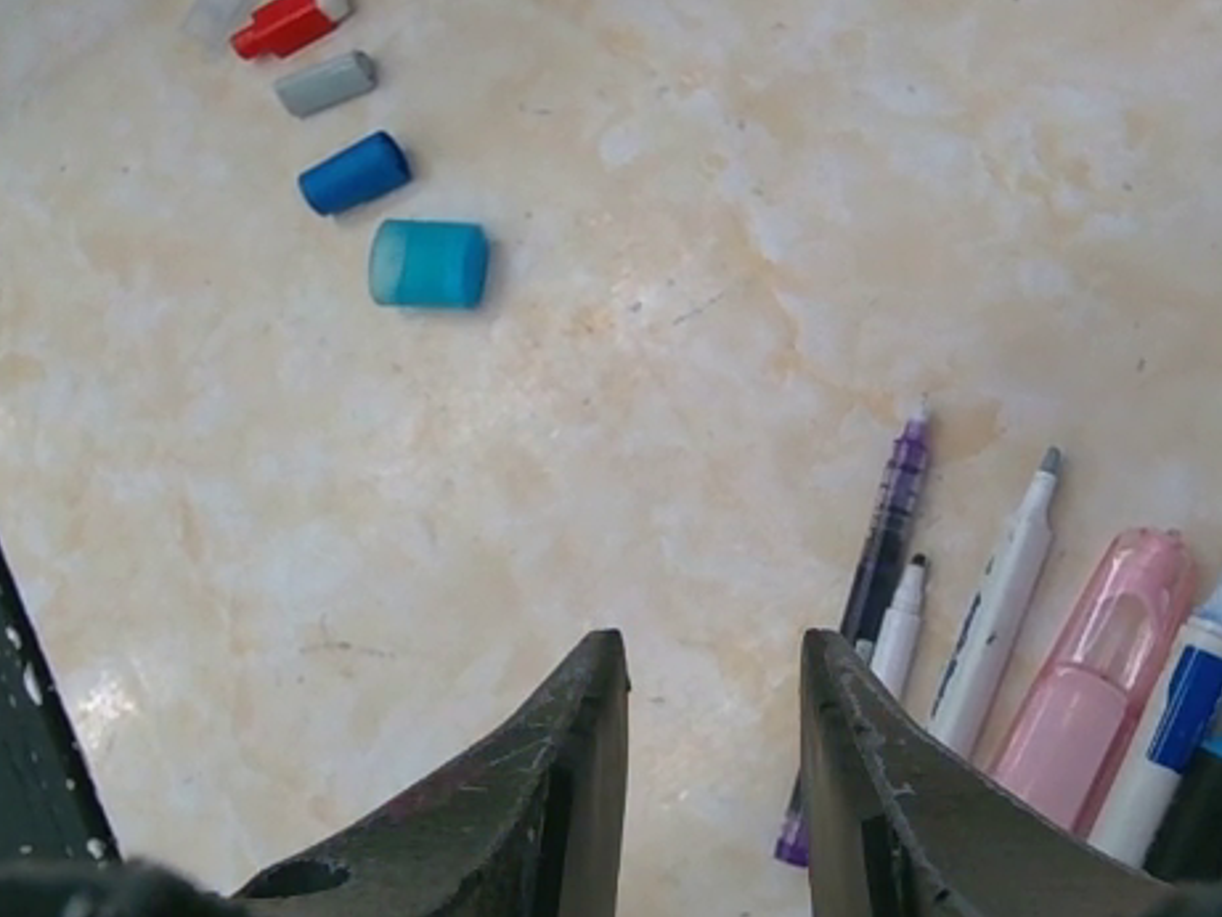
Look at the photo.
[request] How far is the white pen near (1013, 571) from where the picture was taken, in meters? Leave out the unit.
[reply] 0.279
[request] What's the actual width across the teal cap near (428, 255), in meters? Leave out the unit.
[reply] 0.025
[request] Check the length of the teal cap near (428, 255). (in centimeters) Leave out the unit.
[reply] 3.5
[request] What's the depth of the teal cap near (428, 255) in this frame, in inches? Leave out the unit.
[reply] 13.2
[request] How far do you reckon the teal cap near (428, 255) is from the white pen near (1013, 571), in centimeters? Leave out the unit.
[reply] 19.0
